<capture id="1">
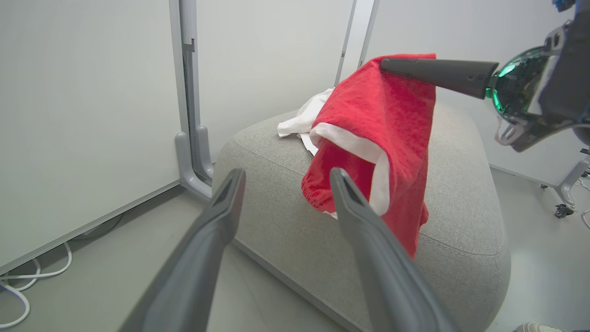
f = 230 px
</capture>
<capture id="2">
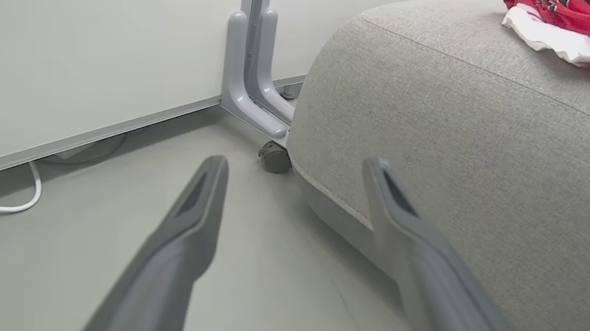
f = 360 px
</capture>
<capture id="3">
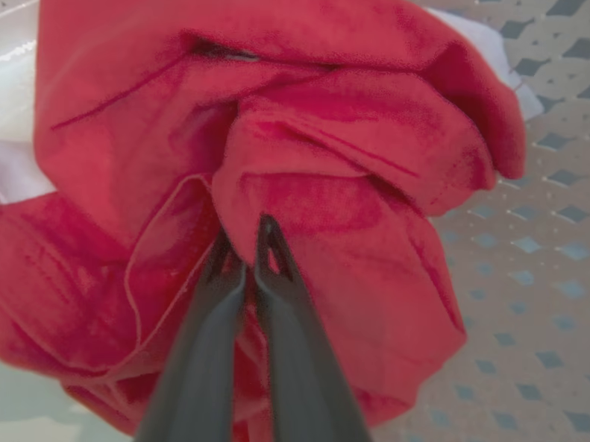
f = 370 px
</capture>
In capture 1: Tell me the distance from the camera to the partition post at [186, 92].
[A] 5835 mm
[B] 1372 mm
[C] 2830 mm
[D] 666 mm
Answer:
[D]
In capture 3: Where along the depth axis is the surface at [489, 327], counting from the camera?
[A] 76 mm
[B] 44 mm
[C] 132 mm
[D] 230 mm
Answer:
[C]
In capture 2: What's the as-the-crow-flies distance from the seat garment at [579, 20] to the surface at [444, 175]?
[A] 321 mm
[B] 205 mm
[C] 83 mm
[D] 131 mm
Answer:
[B]
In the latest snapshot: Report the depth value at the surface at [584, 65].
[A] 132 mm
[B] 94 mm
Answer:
[B]
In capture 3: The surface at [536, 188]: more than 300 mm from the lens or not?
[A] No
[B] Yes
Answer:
[A]
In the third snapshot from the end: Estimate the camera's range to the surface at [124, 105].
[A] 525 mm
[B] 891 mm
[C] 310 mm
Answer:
[A]
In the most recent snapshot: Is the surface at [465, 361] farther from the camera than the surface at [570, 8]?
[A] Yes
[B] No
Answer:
[A]
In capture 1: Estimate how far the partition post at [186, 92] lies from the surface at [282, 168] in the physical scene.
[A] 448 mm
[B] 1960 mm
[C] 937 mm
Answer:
[A]
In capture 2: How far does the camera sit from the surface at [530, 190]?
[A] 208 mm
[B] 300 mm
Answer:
[B]
